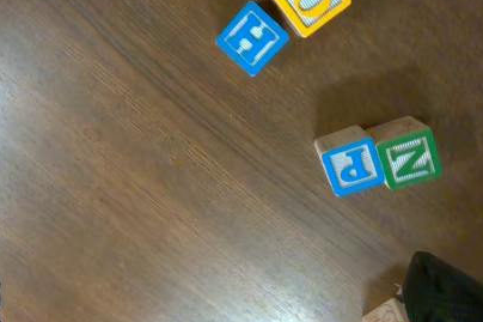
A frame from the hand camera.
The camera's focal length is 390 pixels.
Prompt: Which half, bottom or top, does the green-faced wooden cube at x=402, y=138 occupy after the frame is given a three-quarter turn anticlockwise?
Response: Bottom.

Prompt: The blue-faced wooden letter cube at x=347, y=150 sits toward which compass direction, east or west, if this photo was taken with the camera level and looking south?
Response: West.

